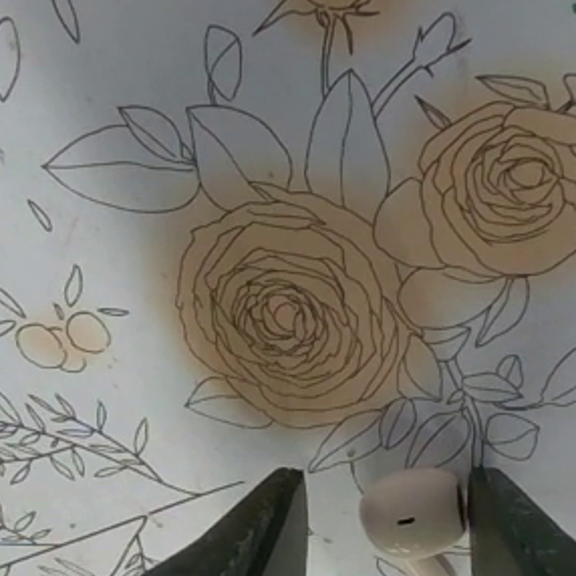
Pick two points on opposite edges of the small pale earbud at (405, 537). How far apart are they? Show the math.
True size ≈ 1.5 cm
Opposite edges: (369, 537), (458, 537)
Apparent size = 458 - 369 = 89 px
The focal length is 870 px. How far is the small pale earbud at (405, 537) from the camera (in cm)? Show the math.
Depth = focal length × true size / apparent size = 870 × 1.5 / 89 = 14.7 cm
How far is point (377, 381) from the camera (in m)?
0.15
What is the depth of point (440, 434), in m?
0.15
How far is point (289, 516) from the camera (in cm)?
12.3
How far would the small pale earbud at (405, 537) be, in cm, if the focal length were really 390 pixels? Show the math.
Depth = focal length × true size / apparent size = 390 × 1.5 / 89 = 6.6 cm
